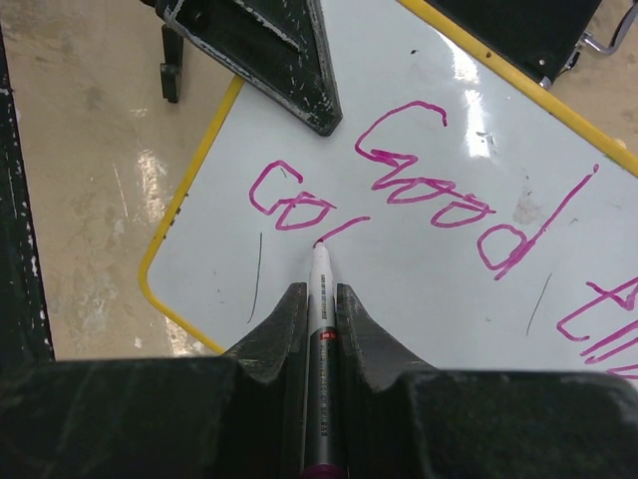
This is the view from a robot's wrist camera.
(1) Which of pixel 386,271 or pixel 172,152 is the shorter distance from the camera?
Solution: pixel 386,271
(2) Which of pixel 417,279 or pixel 200,94 is the shorter distance from the camera?
Solution: pixel 417,279
(3) Which of pixel 264,251 or pixel 432,453 is the shorter distance from the camera?
Solution: pixel 432,453
(4) Where along the depth axis is pixel 612,68, counting from the camera (m)? Round it.
Solution: 0.46 m
(5) In three-dimensional space, how far apart are pixel 264,251 and pixel 612,68 (m)? Round it.
Solution: 0.50 m
